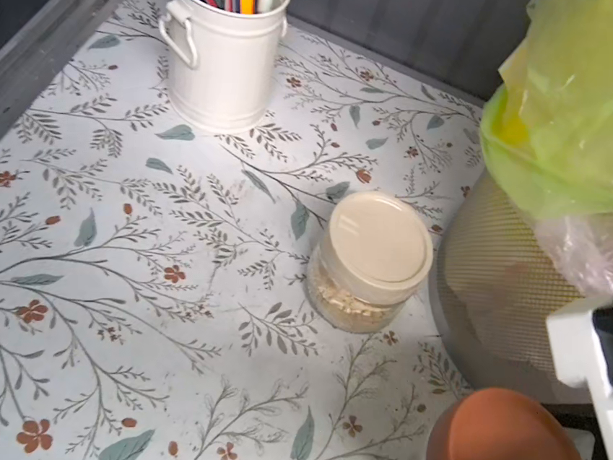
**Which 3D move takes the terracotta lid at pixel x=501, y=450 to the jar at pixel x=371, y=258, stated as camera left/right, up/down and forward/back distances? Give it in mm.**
61 millimetres left, 89 millimetres up and 89 millimetres forward.

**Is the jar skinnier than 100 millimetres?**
Yes.

